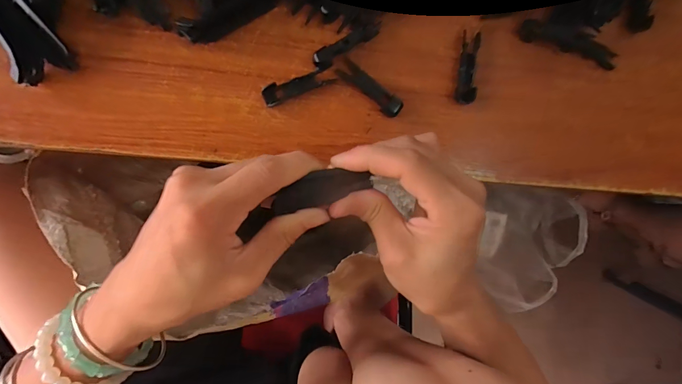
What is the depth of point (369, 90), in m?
0.256
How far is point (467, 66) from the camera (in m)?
0.267
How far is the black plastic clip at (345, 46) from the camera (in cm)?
25.3
